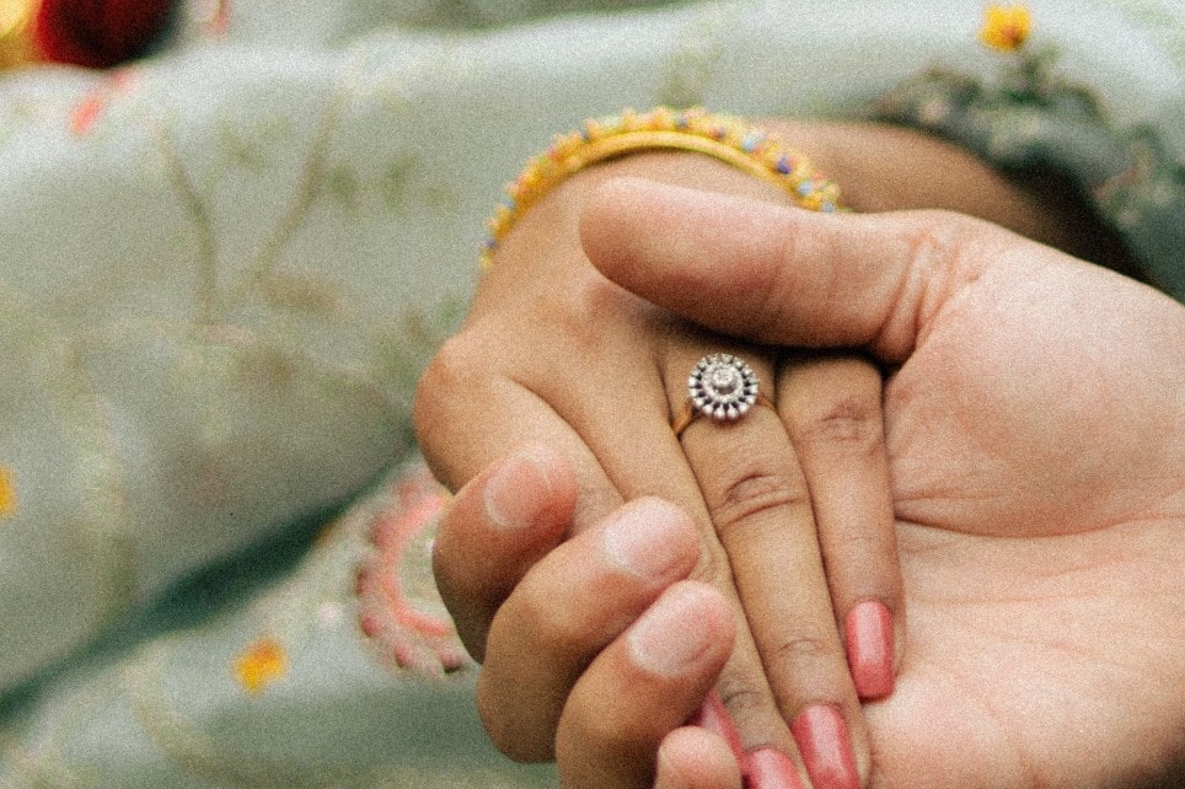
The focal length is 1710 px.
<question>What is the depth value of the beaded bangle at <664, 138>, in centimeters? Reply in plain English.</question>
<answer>Approximately 30.7 cm.</answer>
